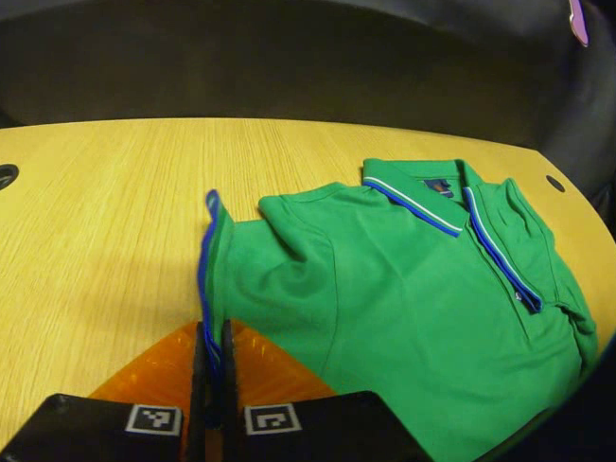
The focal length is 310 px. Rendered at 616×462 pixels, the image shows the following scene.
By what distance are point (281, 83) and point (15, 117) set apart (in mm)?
359

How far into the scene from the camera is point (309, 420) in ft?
0.224

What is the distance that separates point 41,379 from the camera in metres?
0.095

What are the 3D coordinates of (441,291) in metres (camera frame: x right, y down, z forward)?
(0.101, 0.050, 0.205)

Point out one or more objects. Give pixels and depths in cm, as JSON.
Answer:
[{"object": "wooden table", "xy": [41, 252], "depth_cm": 14.8}, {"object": "green polo shirt", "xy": [418, 298], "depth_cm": 19.6}, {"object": "sleeve", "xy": [269, 272], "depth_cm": 18.9}]

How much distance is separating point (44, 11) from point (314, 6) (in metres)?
0.296

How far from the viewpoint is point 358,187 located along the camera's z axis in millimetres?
259

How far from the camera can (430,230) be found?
244 mm

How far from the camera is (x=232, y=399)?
84mm

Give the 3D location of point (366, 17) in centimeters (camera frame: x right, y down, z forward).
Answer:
(8.7, -25.4, 25.2)

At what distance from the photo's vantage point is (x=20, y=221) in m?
0.156

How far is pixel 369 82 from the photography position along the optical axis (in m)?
0.331

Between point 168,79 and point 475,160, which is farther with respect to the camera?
point 475,160

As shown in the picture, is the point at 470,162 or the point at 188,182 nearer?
the point at 188,182

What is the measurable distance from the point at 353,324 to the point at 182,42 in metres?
0.325

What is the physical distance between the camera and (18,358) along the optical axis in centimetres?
9.5

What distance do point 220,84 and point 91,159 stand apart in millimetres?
172

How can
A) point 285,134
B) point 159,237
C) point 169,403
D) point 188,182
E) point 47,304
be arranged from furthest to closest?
point 285,134 → point 188,182 → point 159,237 → point 47,304 → point 169,403
